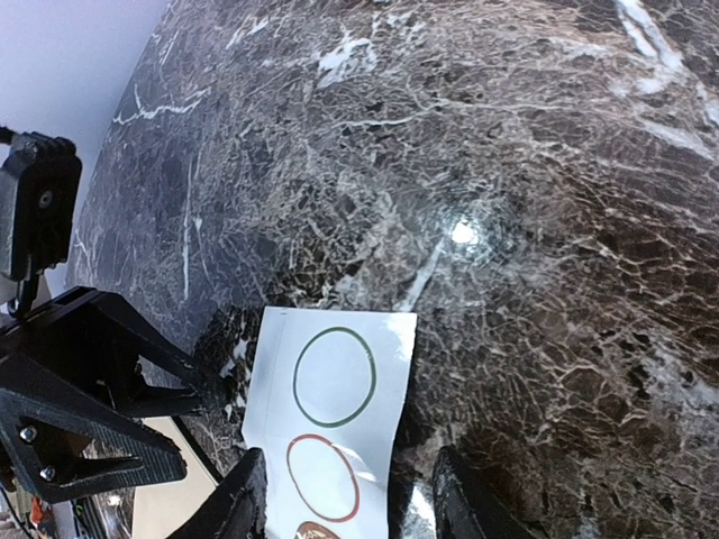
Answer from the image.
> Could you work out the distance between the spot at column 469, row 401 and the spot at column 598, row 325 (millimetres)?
approx 39 millimeters
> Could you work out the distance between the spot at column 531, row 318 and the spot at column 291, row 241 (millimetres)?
approx 92 millimeters
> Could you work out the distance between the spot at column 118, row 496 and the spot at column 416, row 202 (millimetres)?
approx 334 millimeters
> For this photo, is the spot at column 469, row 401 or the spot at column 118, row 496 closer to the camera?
The nearer one is the spot at column 469, row 401.
